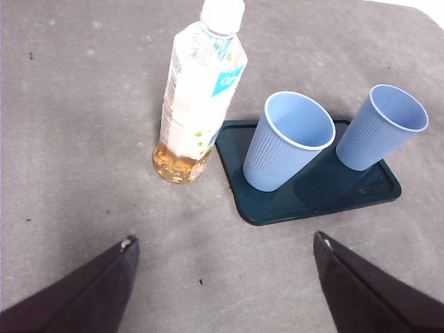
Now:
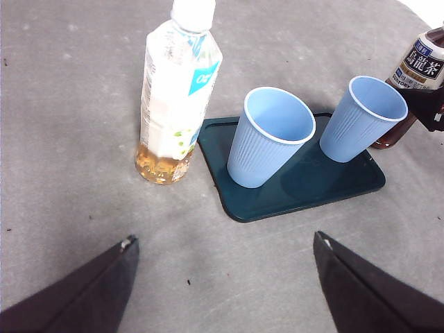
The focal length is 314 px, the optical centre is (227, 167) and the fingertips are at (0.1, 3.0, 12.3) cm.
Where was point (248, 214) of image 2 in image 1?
[261, 218]
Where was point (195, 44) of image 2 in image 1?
[222, 47]
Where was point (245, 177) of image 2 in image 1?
[260, 180]
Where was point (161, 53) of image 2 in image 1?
[188, 53]
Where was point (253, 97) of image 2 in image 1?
[274, 101]
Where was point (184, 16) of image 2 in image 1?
[214, 18]
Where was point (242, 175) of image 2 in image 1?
[258, 178]
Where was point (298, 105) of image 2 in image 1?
[319, 111]
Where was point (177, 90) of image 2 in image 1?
[201, 90]
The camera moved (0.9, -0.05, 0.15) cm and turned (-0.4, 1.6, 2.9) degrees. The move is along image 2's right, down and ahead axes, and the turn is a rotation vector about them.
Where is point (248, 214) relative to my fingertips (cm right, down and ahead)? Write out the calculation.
In image 1: (261, 218)
Lens distortion: small
Without the rotation = (261, 218) rotated by (0.4, -1.6, -2.9) degrees = (255, 214)
Disparity in x = 255 − 248 = 7 px, too small to triangulate
Estimated depth ≈ 37.5 cm
Right of the camera = (x − centre x) × depth / focal length = (248 − 227) × 37.5 / 314 = 2.5 cm
Down from the camera = (y − centre y) × depth / focal length = (214 − 167) × 37.5 / 314 = 5.6 cm
From the fingertips = (right, down, depth) − fingertips = (2.5, 5.6, 37.5) − (0.1, 3.0, 12.3) = (2.4, 2.6, 25.2) cm
Is that point where the fingertips would close? no
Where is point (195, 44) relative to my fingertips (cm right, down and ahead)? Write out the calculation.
In image 1: (222, 47)
Lens distortion: small
Without the rotation = (222, 47) rotated by (0.4, -1.6, -2.9) degrees = (207, 45)
Disparity in x = 207 − 195 = 12 px
Pixels from centre = 207 − 227 = -20 px
Depth = (focal length × move right − pixels from centre × move ahead) / disparity = (314 × 0.9 − (-20) × 0.15) / 12 = (282.6 − (-3)) / 12 = 285.6 / 12 = 23.8 cm
Right of the camera = (x − centre x) × depth / focal length = (195 − 227) × 23.8 / 314 = -2.4 cm
Down from the camera = (y − centre y) × depth / focal length = (44 − 167) × 23.8 / 314 = -9.3 cm
From the fingertips = (right, down, depth) − fingertips = (-2.4, -9.3, 23.8) − (0.1, 3.0, 12.3) = (-2.5, -12.3, 11.5) cm
Is that point where the fingertips would close? no
